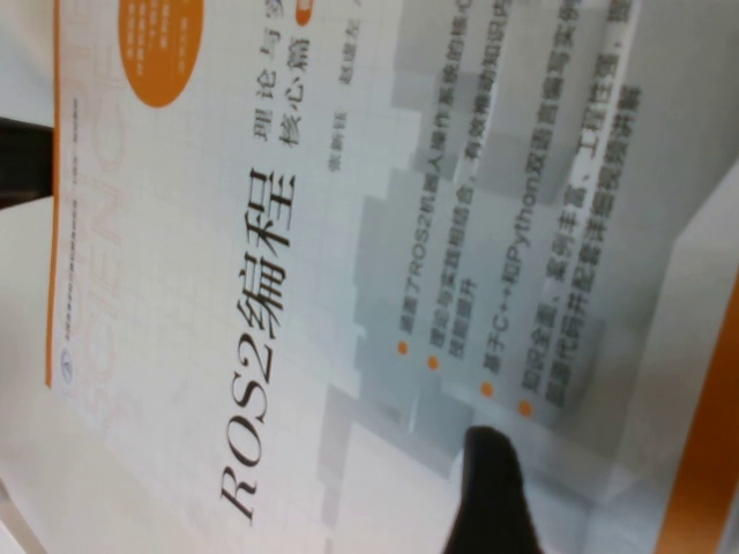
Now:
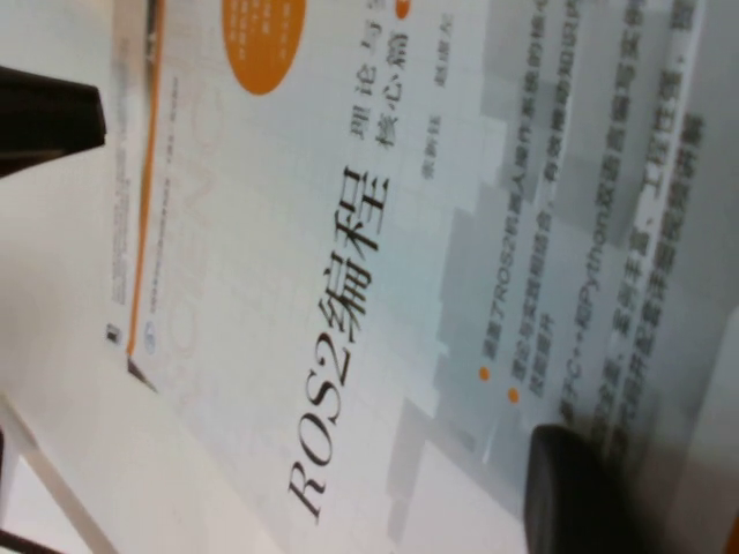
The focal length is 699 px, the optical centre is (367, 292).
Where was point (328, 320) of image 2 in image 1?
[247, 320]
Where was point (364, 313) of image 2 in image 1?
[281, 308]
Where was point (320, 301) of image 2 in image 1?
[238, 303]
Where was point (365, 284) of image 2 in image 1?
[280, 280]
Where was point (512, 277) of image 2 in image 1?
[428, 252]
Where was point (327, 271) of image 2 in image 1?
[242, 273]
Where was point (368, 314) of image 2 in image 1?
[286, 308]
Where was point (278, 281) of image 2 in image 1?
[199, 283]
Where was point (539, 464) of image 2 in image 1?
on the gripper
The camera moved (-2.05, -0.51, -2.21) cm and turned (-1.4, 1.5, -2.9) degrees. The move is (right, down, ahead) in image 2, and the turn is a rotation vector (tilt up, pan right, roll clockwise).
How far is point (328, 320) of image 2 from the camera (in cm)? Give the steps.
Same point in image 1: (247, 320)
Lens distortion: small
Corrected for the turn = (247, 320) rotated by (1.4, -1.5, 2.9) degrees = (227, 296)
Shift in x = 227 − 328 = -101 px
Pixels from centre = 227 − 367 = -140 px
Depth = (focal length × move right − pixels from centre × move ahead) ÷ shift = (699 × (-2.05) − (-140) × (-2.21)) ÷ (-101) = (-1432.95 − 309.4) ÷ (-101) = -1742.35 ÷ (-101) = 17.3 cm
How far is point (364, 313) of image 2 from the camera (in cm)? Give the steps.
Same point in image 1: (281, 308)
Lens distortion: small
Corrected for the turn = (281, 308) rotated by (1.4, -1.5, 2.9) degrees = (262, 286)
Shift in x = 262 − 364 = -102 px
Pixels from centre = 262 − 367 = -105 px
Depth = (focal length × move right − pixels from centre × move ahead) ÷ shift = (699 × (-2.05) − (-105) × (-2.21)) ÷ (-102) = (-1432.95 − 232.05) ÷ (-102) = -1665 ÷ (-102) = 16.3 cm
